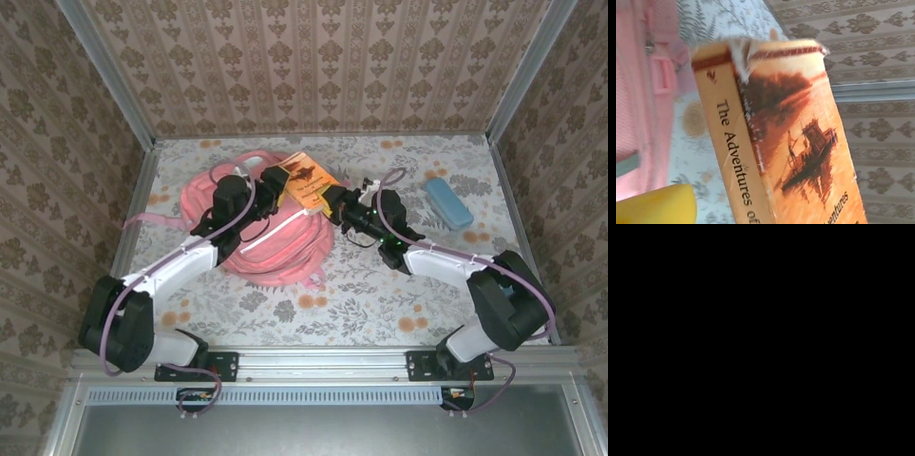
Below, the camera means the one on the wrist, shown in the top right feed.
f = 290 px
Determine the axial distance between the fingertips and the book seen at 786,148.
about 39mm

